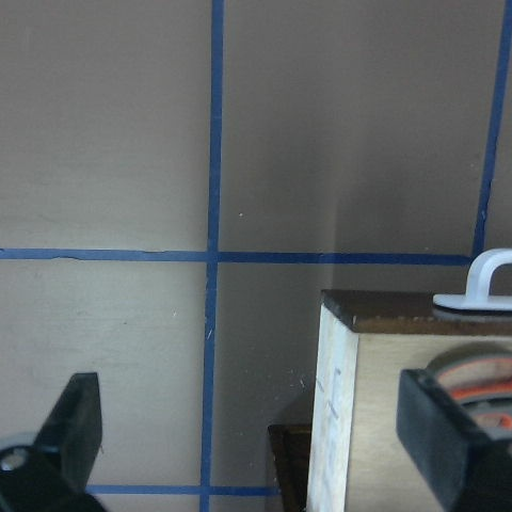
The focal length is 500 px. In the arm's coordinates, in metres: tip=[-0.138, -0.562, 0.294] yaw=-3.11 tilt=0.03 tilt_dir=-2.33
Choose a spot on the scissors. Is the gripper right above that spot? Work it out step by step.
Scissors: pixel (499, 388)
Going straight down, the gripper lands at: (226, 239)
Error right in the picture ≈ 0.180 m
Error up in the picture ≈ -0.085 m
Picture right, in the arm's axes = (cos(yaw), sin(yaw)) = (cos(-3.11), sin(-3.11)) = (-1.000, -0.032)
Picture up, in the arm's axes = (-sin(yaw), cos(yaw)) = (0.032, -1.000)
Move = error right * picture right + error up * picture up = 0.180 * (-1.000, -0.032) + (-0.085) * (0.032, -1.000) = (-0.183, 0.079) m
Goal = tip + move = (-0.138, -0.562) + (-0.183, 0.079) = (-0.321, -0.483) m
Distance to move = sqrt((-0.183)^2 + 0.079^2) = 0.199 m
Lined up (within 0.02 m)? 0.199 >= 0.02, so no
